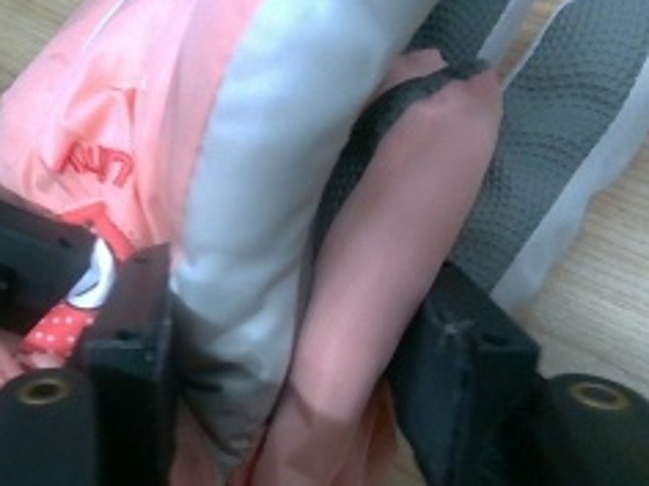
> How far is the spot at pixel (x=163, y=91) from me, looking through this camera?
8.0 cm
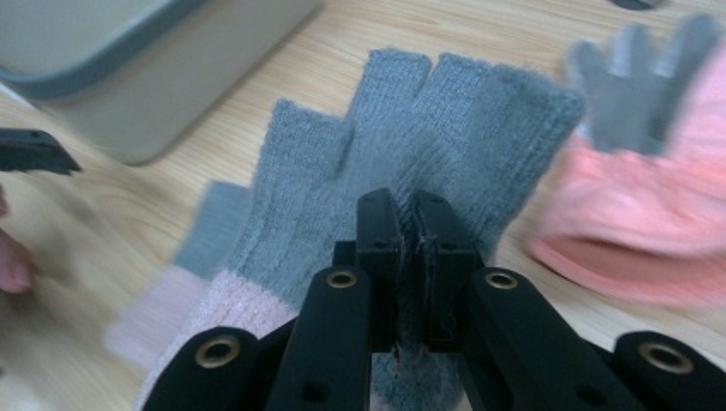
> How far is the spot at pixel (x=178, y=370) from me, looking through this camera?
5.0 cm
